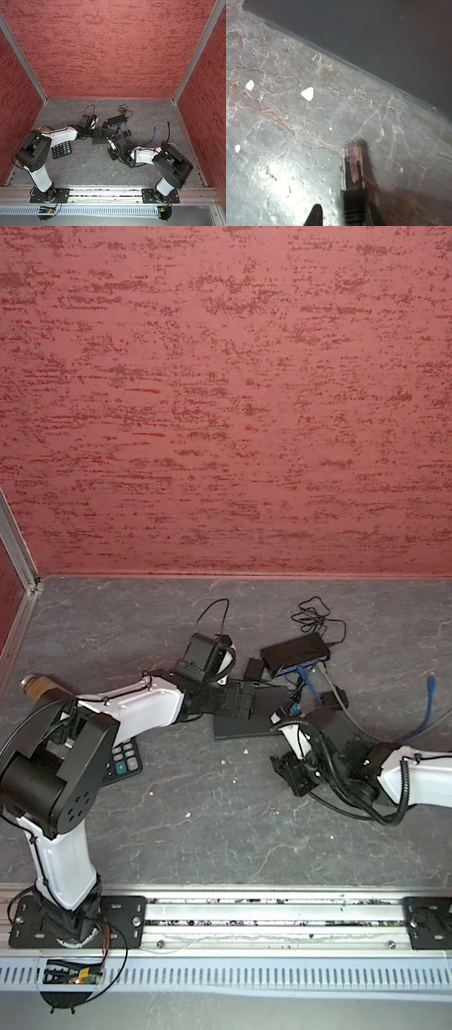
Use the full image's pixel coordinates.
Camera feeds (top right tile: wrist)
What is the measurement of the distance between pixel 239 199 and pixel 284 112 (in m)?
0.06

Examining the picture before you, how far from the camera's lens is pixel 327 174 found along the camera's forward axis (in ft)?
0.39

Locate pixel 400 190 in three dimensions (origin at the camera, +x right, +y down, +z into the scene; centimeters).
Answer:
(3.4, 4.0, 10.6)

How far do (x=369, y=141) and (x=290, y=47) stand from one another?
85 mm

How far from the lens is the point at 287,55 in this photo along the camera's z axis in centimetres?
14.0

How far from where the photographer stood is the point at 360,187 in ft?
0.35

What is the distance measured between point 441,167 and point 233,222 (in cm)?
13.6

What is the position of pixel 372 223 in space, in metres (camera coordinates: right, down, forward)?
(0.014, 0.043, 0.081)

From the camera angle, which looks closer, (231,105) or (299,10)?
(299,10)

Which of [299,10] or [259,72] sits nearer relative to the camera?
[299,10]

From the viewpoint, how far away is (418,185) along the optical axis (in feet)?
0.34

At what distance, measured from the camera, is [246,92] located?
145mm

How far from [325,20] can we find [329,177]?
0.286 feet

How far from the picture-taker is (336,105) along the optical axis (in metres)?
0.12

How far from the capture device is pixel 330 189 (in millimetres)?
117

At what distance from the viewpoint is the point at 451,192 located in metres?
0.10

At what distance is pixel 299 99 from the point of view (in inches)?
5.19

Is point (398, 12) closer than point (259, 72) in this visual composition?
Yes

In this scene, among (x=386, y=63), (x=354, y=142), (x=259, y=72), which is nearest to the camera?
(x=386, y=63)

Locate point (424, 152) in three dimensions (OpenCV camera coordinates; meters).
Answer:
(0.047, 0.020, 0.106)

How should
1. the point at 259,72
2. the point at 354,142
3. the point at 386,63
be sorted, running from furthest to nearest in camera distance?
the point at 259,72, the point at 354,142, the point at 386,63
